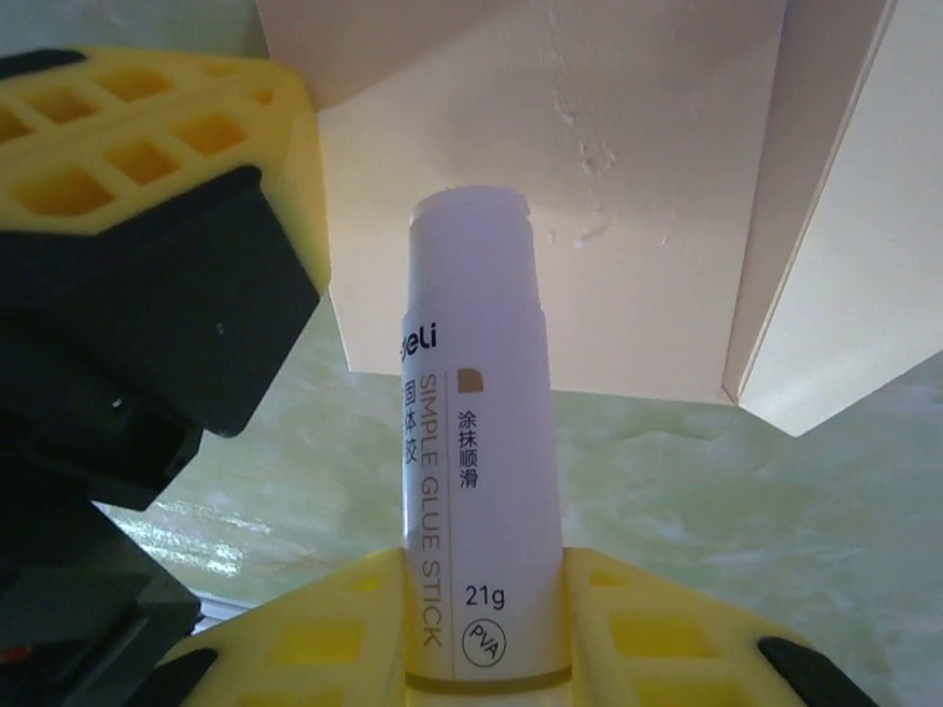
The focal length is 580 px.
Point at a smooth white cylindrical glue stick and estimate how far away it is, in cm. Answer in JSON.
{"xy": [486, 607], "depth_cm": 7.6}
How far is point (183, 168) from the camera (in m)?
0.085
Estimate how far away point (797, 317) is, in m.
0.137
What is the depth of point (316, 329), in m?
0.164
